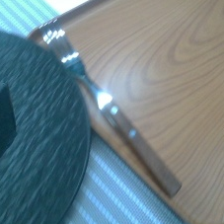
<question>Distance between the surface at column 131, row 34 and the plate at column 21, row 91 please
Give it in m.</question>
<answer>Approx. 0.148m.</answer>
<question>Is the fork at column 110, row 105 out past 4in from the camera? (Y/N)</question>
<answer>Y.</answer>
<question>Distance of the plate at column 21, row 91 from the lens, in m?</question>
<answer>Approx. 0.187m.</answer>
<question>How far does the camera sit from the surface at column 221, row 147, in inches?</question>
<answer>Approx. 8.4in.</answer>
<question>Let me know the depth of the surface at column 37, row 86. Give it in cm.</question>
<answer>Approx. 18.9cm.</answer>
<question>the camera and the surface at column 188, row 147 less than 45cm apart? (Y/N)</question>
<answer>Y.</answer>
